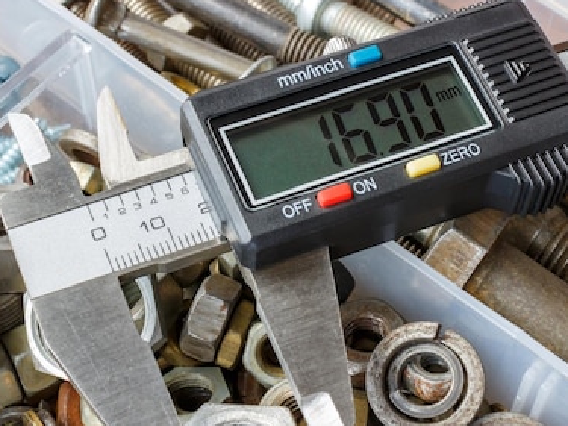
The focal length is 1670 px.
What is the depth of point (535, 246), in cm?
35.9
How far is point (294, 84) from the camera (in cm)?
31.4
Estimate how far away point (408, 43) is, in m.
0.32
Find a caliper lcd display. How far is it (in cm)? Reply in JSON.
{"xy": [352, 131], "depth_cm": 31.3}
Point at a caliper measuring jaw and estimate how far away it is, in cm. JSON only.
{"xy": [102, 308], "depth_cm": 30.5}
